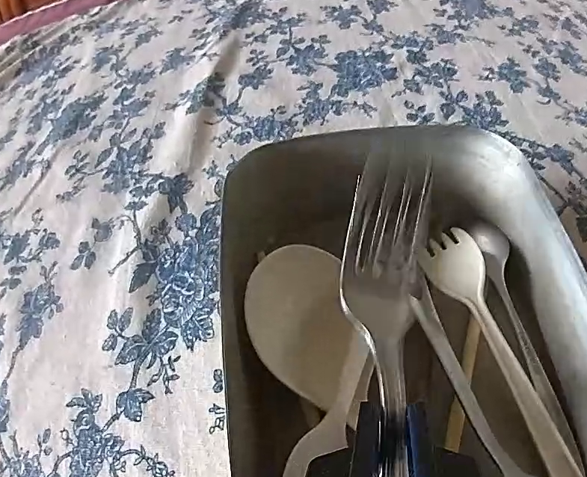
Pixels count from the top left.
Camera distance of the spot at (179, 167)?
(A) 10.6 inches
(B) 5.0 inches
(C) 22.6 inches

(A)

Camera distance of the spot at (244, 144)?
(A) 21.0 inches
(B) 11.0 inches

(B)

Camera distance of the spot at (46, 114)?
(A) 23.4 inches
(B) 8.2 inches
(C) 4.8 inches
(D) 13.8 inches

(D)

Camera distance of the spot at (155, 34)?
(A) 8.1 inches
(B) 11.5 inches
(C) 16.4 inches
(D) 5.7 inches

(C)

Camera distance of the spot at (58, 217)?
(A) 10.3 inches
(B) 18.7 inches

(A)

